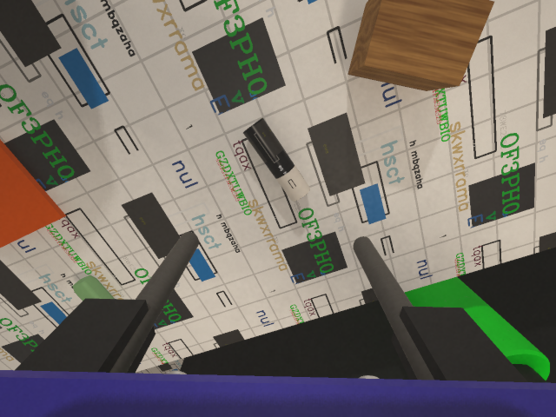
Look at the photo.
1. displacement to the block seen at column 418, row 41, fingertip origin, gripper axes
8.0 centimeters to the right, 9.4 centimeters up, 6.1 centimeters forward
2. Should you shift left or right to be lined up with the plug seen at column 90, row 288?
Left
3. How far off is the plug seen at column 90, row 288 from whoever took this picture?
Approx. 21.9 centimeters
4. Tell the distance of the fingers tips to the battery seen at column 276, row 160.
Approx. 7.5 centimeters
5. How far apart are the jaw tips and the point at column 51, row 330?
Approx. 30.7 centimeters
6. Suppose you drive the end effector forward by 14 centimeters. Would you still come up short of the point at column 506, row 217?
No
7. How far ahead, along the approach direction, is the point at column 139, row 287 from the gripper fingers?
Approx. 8.0 centimeters
